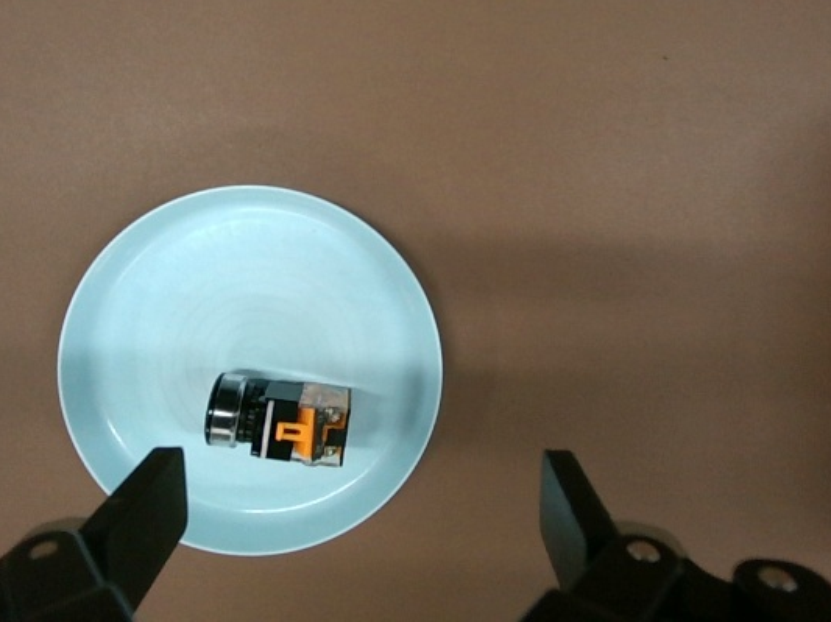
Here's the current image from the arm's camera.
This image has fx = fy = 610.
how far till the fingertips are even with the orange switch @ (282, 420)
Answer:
Around 4.5 inches forward.
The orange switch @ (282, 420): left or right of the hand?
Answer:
Confirmed: left.
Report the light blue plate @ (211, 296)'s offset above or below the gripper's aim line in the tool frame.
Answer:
It's 1.1 inches up.
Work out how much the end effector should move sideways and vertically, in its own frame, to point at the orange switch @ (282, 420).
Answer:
Move 1.8 inches left and 1.0 inches down.
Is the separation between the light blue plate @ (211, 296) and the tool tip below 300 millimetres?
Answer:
Yes
